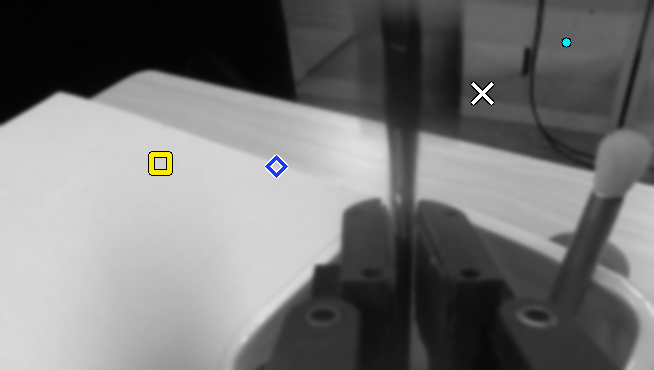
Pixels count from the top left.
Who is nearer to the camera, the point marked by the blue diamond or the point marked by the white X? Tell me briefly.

The closer one is the point marked by the blue diamond.

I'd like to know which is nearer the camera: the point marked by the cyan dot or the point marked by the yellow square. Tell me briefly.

The point marked by the yellow square is closer to the camera.

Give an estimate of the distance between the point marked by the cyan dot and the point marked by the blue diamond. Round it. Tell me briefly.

117 cm or so.

